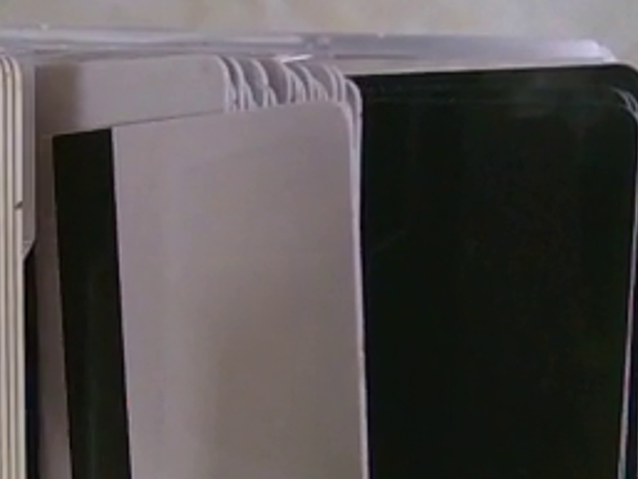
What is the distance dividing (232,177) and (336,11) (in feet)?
0.271

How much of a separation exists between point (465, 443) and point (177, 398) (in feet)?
0.105

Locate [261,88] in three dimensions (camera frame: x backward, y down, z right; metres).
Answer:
(-0.095, -0.015, -0.006)

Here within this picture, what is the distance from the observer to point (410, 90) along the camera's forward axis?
10.7cm

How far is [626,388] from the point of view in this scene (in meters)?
0.104

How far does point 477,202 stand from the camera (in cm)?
10.6

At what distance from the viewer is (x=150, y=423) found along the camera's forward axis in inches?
4.19

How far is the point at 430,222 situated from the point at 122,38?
7.6cm

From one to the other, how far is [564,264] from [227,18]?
0.272 ft

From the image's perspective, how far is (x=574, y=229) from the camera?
10.3 centimetres

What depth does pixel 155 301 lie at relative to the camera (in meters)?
0.104

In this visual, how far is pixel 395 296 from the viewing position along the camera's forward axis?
0.108 metres

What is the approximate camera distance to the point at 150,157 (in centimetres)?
10.2

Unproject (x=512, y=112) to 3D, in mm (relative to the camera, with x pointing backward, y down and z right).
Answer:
(-105, -14, 21)

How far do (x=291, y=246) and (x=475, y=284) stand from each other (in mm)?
27

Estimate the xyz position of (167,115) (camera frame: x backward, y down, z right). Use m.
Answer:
(-0.100, -0.013, -0.016)

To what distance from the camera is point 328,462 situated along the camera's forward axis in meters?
0.088
